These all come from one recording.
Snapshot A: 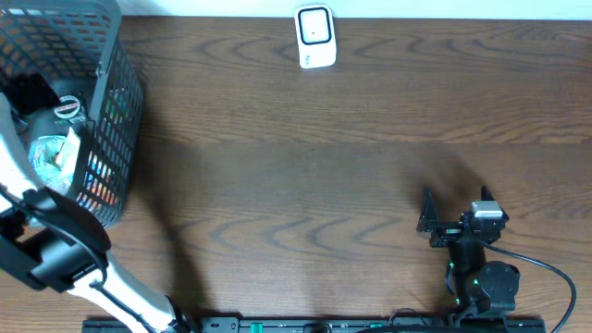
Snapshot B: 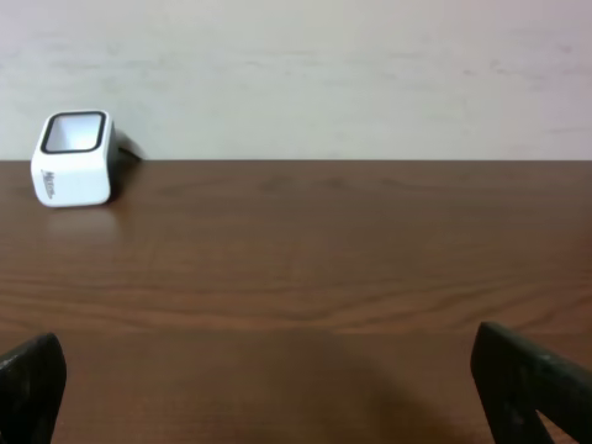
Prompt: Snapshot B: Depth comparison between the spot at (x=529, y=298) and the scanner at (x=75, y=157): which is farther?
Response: scanner at (x=75, y=157)

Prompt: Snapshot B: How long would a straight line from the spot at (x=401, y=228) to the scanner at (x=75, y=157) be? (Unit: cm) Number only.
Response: 37.9

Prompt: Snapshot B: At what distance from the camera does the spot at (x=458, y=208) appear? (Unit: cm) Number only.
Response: 49.2

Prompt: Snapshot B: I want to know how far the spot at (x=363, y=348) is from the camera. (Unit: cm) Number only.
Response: 30.4

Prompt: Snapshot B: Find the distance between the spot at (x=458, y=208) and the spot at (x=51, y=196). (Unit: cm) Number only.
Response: 48.5

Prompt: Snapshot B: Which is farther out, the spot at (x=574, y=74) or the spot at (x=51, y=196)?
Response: spot at (x=574, y=74)

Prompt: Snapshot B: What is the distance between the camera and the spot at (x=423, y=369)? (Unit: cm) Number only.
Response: 29.1

